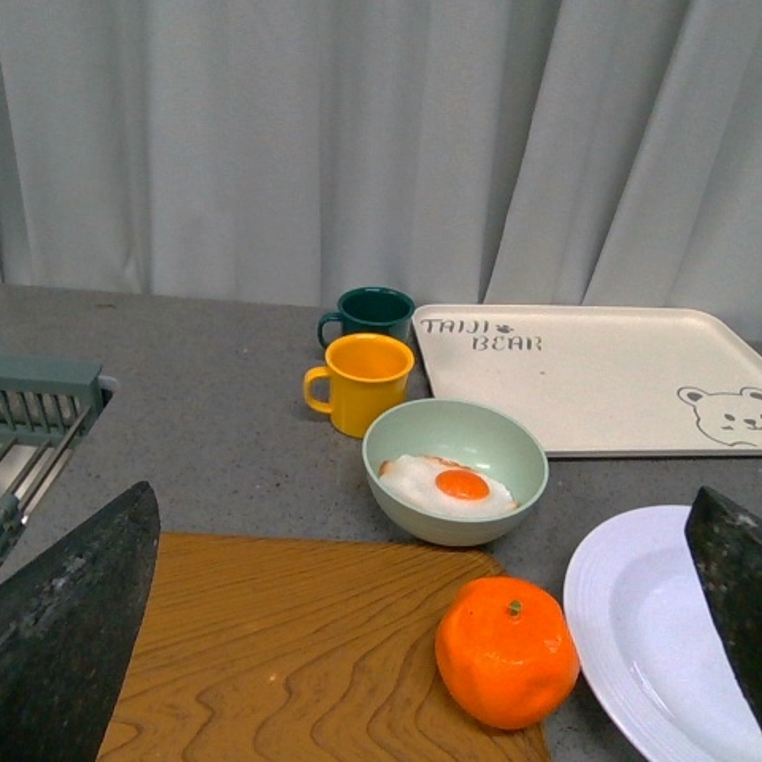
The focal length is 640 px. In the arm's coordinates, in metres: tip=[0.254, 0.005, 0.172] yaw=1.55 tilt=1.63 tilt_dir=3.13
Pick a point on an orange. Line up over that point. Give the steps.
Orange: at (507, 651)
Going straight down, the gripper lands: below the picture
Gap right in the picture ~ 0.070 m
Gap up in the picture ~ 0.142 m
Picture right, in the arm's axes = (cos(yaw), sin(yaw)) = (cos(1.55), sin(1.55)) = (0.021, 1.000)
Picture up, in the arm's axes = (-sin(yaw), cos(yaw)) = (-1.000, 0.021)
Move = gap right * picture right + gap up * picture up = 0.070 * (0.021, 1.000) + 0.142 * (-1.000, 0.021) = (-0.141, 0.073) m
New position = tip + move = (0.254, 0.005) + (-0.141, 0.073) = (0.113, 0.078) m
Length of the move = sqrt((-0.141)**2 + 0.073**2) = 0.159 m
Lined up to begin with (within 0.02 m)? 0.159 >= 0.02, so no
